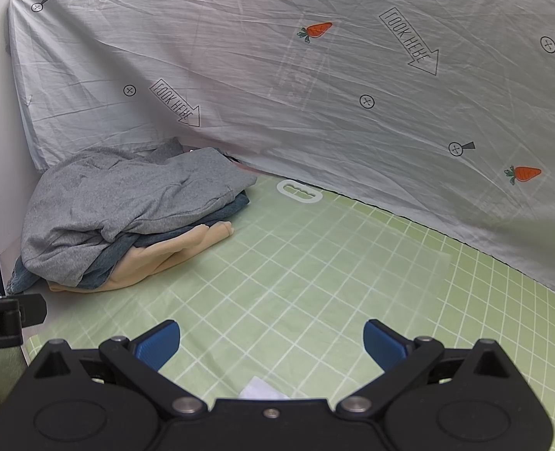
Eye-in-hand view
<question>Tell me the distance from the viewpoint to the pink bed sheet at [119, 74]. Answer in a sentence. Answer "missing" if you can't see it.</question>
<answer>missing</answer>
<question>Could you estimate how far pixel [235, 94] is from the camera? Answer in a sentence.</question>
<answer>I'd say 57.5 cm.</answer>
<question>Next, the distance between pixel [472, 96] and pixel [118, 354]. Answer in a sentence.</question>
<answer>The distance is about 55.4 cm.</answer>
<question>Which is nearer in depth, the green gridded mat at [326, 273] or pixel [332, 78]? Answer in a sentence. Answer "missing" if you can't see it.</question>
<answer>I'd say the green gridded mat at [326, 273].</answer>
